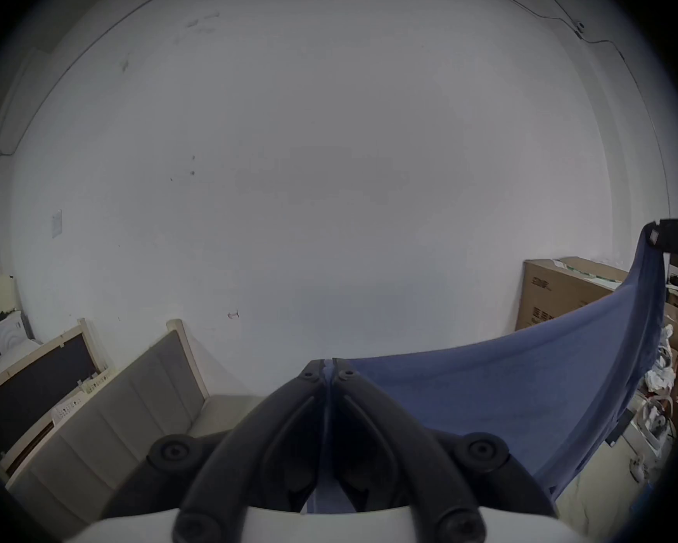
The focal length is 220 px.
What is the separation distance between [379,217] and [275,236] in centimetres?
35.4

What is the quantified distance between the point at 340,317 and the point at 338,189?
0.45 m

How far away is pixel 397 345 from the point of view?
826mm

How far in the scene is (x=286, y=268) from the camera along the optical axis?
29.14 inches

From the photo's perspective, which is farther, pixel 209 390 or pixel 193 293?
pixel 209 390

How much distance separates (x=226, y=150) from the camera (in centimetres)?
63.6

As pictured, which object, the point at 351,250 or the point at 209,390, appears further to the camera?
the point at 209,390

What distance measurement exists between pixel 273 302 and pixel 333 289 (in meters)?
0.22

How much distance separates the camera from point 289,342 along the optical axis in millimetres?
799

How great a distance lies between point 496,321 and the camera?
84.1cm

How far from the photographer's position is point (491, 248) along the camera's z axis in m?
0.77

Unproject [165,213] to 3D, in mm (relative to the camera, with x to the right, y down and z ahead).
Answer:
(-676, -230, 665)

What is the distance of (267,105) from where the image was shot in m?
0.61

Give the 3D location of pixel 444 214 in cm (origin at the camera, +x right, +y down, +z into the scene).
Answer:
(38.5, -20.4, 72.9)

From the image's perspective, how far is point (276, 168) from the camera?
66.6cm

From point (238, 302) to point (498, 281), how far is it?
3.506 ft

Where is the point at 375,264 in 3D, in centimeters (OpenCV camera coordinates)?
(12.5, -2.3, 75.4)

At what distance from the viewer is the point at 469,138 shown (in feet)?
2.19

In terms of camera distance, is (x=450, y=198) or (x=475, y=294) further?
(x=475, y=294)

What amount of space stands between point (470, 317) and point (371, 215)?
60.1cm

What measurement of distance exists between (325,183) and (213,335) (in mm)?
730
